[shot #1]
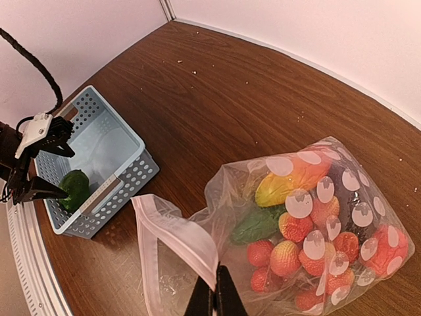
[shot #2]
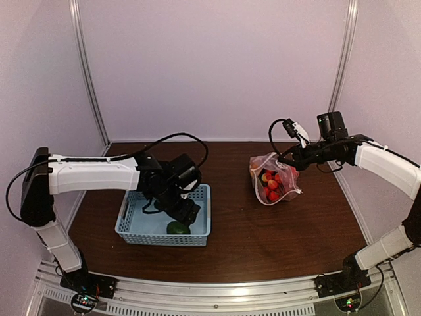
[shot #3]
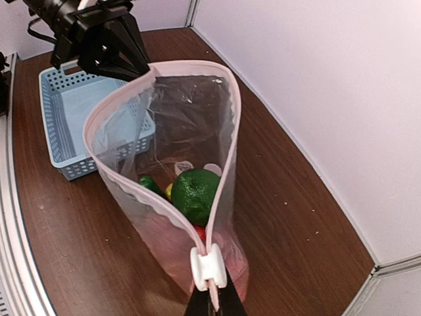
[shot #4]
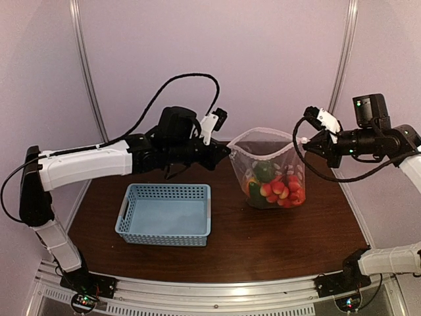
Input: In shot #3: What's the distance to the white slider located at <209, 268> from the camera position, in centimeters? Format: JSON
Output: {"estimate_cm": 7.8}
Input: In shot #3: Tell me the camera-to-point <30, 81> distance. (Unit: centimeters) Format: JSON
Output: {"estimate_cm": 47.5}
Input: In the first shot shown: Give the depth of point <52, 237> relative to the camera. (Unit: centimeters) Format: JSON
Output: {"estimate_cm": 36.5}
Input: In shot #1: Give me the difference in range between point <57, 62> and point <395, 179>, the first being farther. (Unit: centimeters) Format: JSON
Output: {"estimate_cm": 28.3}
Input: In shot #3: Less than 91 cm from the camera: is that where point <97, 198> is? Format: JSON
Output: {"estimate": true}
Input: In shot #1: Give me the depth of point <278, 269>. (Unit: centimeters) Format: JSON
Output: {"estimate_cm": 22.5}
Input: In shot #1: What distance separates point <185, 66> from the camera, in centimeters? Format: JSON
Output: {"estimate_cm": 53.4}
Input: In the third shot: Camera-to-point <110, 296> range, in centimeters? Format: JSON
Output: {"estimate_cm": 30.4}
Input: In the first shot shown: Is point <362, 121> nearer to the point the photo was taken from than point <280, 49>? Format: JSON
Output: {"estimate": true}
